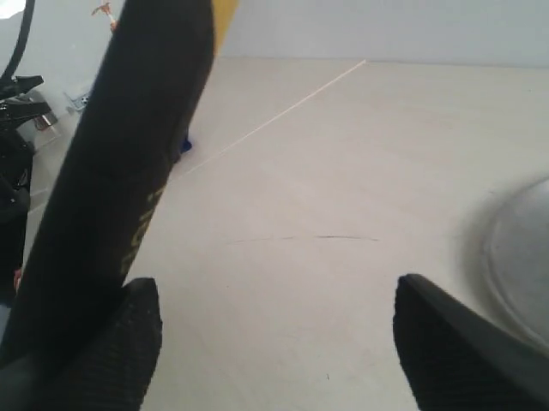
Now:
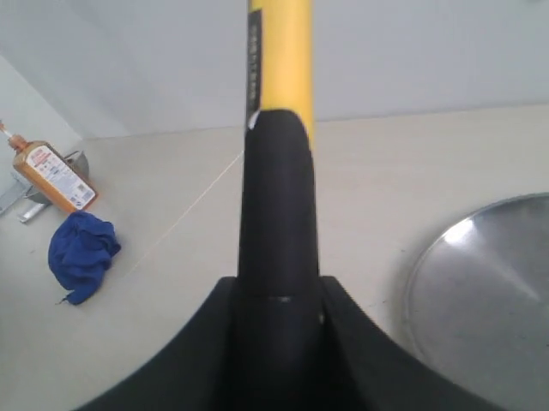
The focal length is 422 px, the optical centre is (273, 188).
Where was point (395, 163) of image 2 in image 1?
[504, 110]
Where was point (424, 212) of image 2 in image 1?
[527, 161]
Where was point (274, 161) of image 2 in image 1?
moved
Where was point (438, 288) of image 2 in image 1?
[528, 231]
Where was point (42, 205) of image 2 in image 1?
hidden
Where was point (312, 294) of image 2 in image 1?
on the gripper
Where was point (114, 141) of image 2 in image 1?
hidden
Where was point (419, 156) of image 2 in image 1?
[535, 107]
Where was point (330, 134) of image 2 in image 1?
[434, 75]
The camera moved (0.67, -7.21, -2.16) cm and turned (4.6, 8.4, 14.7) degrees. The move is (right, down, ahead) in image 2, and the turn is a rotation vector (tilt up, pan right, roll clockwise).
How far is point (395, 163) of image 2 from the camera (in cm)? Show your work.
Match in image 1: (504, 110)
Lens distortion: small
With the camera's turn undone = (504, 110) rotated by (-4.6, -8.4, -14.7) degrees = (406, 104)
Parallax in y = 104 − 163 = -59 px
Pixels from centre = 104 − 188 = -84 px
Depth = (focal length × move down − pixels from centre × move ahead) / parallax = (422 × (-7.21) − (-84) × (-2.16)) / (-59) = (-3042.62 − 181.44) / (-59) = -3224.06 / (-59) = 54.6 cm
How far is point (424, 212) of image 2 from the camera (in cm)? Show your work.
Match in image 1: (527, 161)
Lens distortion: small
With the camera's turn undone = (527, 161) rotated by (-4.6, -8.4, -14.7) degrees = (439, 144)
Parallax in y = 144 − 212 = -68 px
Pixels from centre = 144 − 188 = -44 px
Depth = (focal length × move down − pixels from centre × move ahead) / parallax = (422 × (-7.21) − (-44) × (-2.16)) / (-68) = (-3042.62 − 95.04) / (-68) = -3137.66 / (-68) = 46.1 cm
